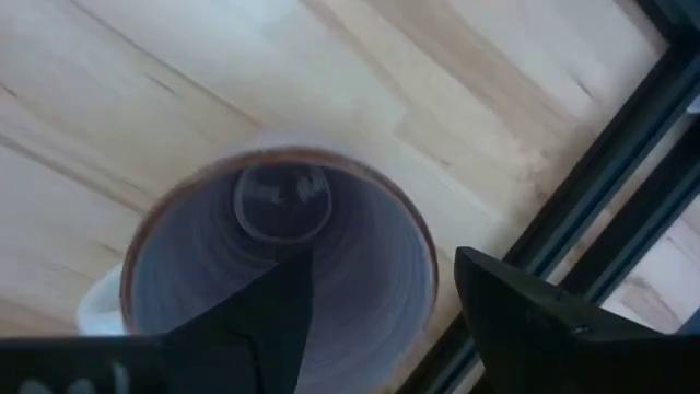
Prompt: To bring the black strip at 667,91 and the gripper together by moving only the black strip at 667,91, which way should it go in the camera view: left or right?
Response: left

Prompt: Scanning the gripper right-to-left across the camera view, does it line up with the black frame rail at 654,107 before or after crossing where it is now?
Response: before

